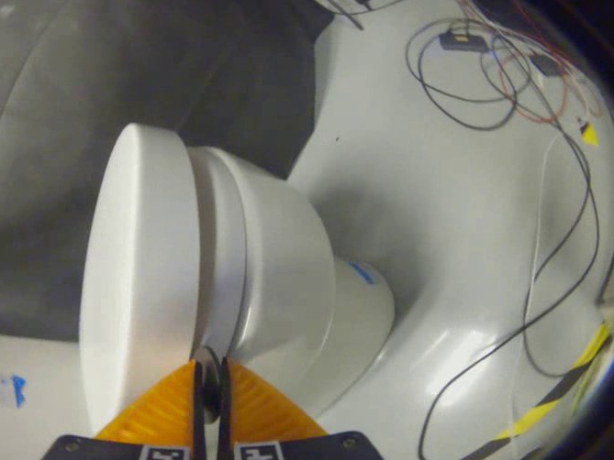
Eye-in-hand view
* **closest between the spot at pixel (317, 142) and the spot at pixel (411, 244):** the spot at pixel (411, 244)
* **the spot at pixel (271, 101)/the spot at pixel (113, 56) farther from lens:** the spot at pixel (271, 101)
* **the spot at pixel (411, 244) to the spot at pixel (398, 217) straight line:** 2.5 inches
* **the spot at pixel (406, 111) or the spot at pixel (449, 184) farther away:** the spot at pixel (406, 111)
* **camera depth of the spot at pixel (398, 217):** 21.6 inches
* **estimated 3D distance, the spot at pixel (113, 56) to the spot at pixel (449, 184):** 26.3 inches
